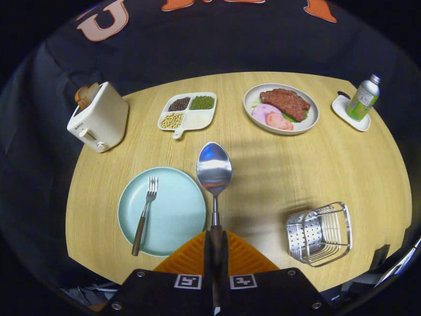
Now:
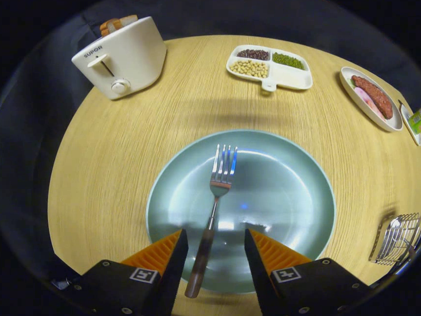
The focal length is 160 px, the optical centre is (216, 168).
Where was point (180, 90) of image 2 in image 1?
[135, 144]
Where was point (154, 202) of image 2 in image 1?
[121, 207]
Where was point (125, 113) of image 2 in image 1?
[108, 162]
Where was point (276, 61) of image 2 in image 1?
[191, 108]
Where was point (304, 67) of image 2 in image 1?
[213, 104]
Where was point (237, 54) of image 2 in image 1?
[168, 108]
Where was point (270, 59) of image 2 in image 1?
[188, 106]
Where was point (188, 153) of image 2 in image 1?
[133, 183]
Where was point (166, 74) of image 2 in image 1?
[128, 132]
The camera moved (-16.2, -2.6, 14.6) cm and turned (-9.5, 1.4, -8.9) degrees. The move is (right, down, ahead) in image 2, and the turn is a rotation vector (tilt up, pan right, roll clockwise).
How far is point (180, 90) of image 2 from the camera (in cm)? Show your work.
Same point in image 1: (135, 144)
Lens distortion: too large to triangulate
Depth ~ 24.4 cm
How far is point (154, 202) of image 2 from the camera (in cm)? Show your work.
Same point in image 1: (121, 207)
Lens distortion: too large to triangulate
Depth ~ 16.1 cm
